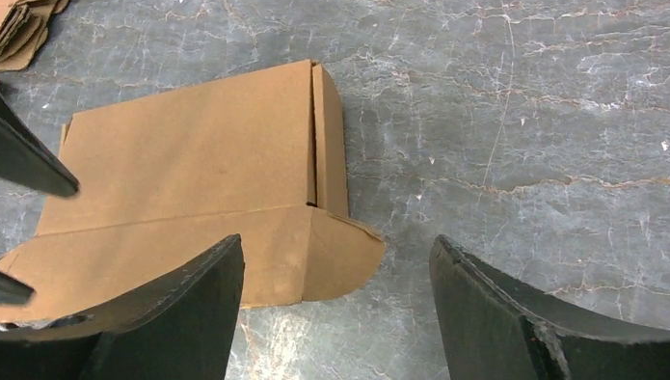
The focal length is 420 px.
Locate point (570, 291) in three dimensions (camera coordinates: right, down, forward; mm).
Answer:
(123, 53, 214)

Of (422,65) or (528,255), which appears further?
(422,65)

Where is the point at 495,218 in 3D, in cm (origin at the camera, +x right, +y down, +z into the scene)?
(9.1, 1.6, 23.5)

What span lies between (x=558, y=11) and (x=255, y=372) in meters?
0.29

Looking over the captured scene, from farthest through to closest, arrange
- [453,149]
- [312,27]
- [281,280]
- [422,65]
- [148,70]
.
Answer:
[148,70] > [312,27] > [422,65] > [453,149] > [281,280]

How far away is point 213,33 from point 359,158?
16.7 cm

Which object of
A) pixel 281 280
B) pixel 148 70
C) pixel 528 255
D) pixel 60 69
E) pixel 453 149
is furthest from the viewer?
pixel 60 69

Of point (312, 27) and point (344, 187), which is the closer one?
point (344, 187)

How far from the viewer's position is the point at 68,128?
0.28 m

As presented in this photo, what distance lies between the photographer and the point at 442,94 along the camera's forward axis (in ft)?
0.87

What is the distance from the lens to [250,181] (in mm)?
213

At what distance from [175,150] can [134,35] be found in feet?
0.60

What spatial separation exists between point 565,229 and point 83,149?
0.951 ft

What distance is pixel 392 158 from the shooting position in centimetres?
26.2

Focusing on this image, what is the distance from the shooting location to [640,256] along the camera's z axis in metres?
0.21

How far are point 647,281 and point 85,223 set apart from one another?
0.30m

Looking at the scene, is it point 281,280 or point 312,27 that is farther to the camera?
point 312,27

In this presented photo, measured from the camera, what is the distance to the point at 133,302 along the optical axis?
8.7 cm

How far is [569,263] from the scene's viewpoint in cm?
21.7

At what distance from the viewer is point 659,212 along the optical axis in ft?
0.70

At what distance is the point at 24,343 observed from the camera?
0.05m

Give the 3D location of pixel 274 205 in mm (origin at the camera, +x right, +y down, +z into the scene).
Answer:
(-29, 8, 202)

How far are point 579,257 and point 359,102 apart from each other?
0.525ft
